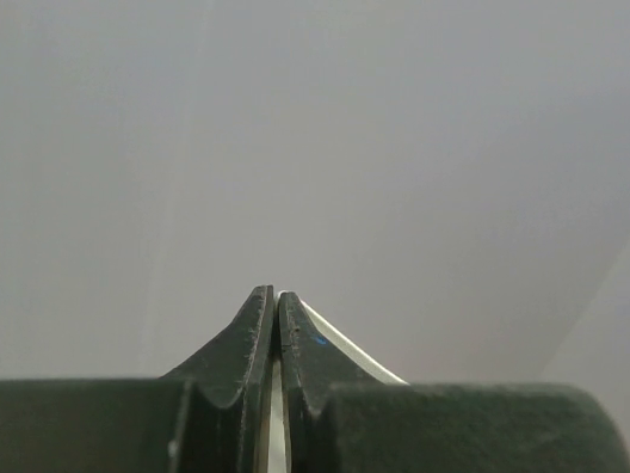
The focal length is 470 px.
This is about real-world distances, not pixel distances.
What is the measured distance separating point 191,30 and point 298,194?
259mm

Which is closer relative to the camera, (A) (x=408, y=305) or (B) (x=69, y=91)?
(B) (x=69, y=91)

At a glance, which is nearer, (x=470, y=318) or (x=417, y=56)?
(x=417, y=56)

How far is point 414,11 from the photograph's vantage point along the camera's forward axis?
2.011ft

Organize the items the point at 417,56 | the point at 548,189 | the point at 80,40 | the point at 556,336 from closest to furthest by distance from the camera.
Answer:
1. the point at 80,40
2. the point at 417,56
3. the point at 548,189
4. the point at 556,336

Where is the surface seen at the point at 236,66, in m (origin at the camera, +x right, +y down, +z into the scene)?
(-0.098, -0.212, 0.581)

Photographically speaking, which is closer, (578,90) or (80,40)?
(80,40)

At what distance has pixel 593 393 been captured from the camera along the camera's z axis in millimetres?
915

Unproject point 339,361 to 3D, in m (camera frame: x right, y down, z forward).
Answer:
(0.005, 0.023, 0.088)

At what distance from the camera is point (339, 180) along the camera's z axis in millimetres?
693

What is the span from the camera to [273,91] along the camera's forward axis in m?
0.608

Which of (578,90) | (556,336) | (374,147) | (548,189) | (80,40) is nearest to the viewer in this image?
(80,40)

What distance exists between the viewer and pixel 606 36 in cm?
69.9

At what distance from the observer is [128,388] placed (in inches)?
1.29

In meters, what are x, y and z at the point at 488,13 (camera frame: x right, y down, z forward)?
(0.230, -0.296, 0.640)

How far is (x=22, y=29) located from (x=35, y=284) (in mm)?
330

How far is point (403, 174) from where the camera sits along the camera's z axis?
71.9 centimetres

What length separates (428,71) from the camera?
65.5 centimetres

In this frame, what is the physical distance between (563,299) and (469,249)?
0.910 ft

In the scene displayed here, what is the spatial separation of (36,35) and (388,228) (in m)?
0.540

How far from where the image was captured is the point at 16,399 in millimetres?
32

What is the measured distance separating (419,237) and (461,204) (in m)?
0.084

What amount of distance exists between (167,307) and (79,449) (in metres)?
0.709
